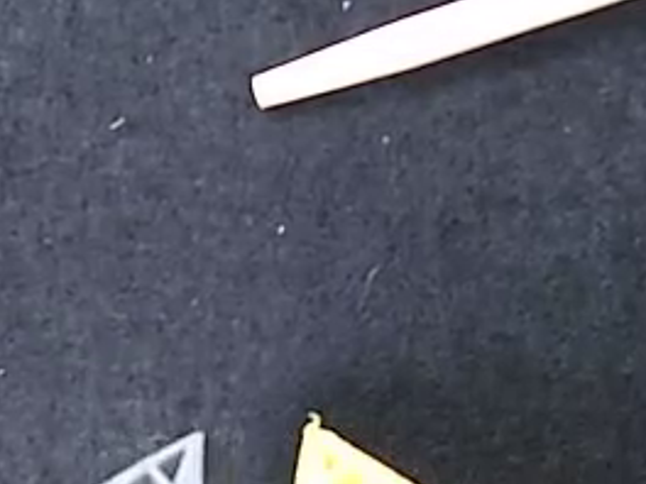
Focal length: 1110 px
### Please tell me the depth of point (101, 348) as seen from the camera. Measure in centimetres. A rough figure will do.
14 centimetres

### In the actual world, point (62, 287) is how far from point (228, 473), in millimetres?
31 millimetres

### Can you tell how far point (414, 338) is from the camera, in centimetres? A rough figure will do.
13 centimetres

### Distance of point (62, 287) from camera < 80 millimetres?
No

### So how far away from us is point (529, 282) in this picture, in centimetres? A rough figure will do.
13 centimetres

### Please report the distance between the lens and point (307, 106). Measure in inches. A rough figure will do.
5 inches

